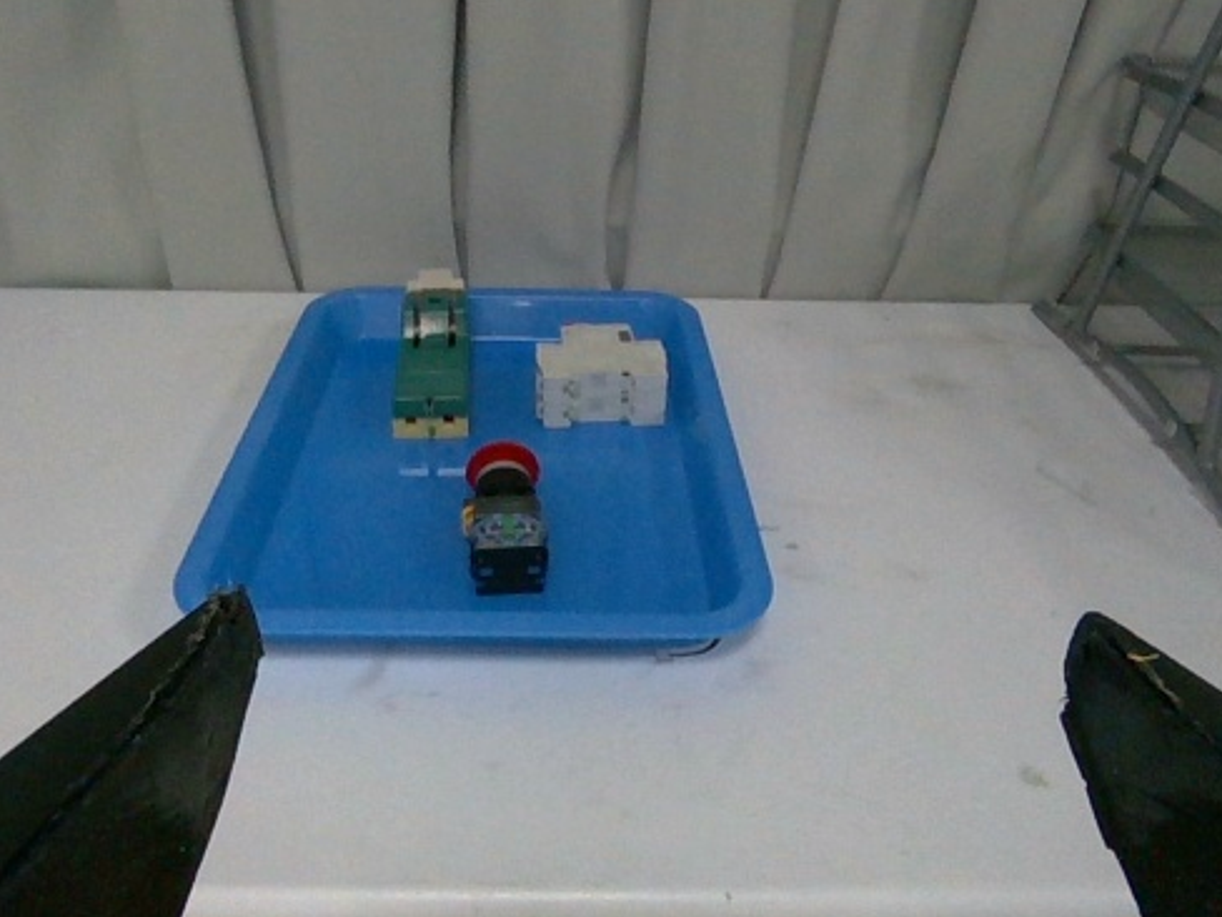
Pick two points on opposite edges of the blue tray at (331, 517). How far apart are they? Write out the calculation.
Physical span ≈ 26.3 cm
Opposite edges: (231, 461), (742, 472)
Apparent span = √((742 − 231)² + (472 − 461)²) = 511 px
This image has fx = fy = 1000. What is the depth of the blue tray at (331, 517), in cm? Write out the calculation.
Distance from the camera = focal length × physical span ÷ apparent span = 1000 × 26.3 ÷ 511 = 51.5 cm
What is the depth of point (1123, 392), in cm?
64.6
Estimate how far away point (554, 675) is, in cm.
43.8
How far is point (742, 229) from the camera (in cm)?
70.5
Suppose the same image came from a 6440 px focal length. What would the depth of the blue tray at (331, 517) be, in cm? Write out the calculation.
Distance from the camera = focal length × physical span ÷ apparent span = 6440 × 26.3 ÷ 511 = 331.5 cm
